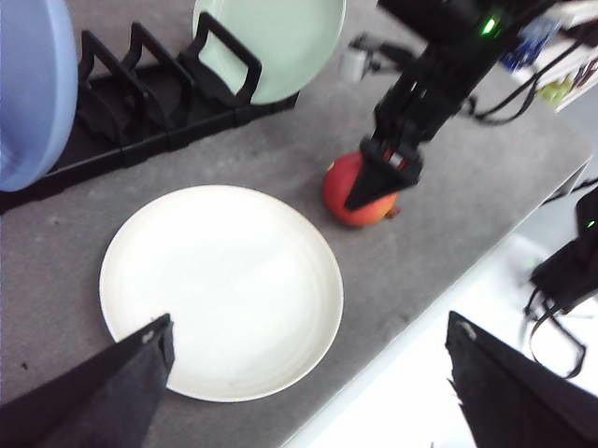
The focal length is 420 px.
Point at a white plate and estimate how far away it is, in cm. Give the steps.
Location: (244, 274)
Edges: (137, 213), (310, 369)
Size in the image = sqrt((310 - 137)^2 + (369 - 213)^2) = 233 px
Actual size ≈ 20.0 cm
Distance = focal length * actual size / size in the image = 420 * 20.0 / 233 = 36.1 cm
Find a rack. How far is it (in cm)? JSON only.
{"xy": [137, 112], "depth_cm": 40.6}
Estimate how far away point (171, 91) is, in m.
0.503
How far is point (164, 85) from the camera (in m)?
0.505
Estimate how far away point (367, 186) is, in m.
0.419
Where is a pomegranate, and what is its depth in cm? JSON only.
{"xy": [343, 172], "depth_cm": 44.5}
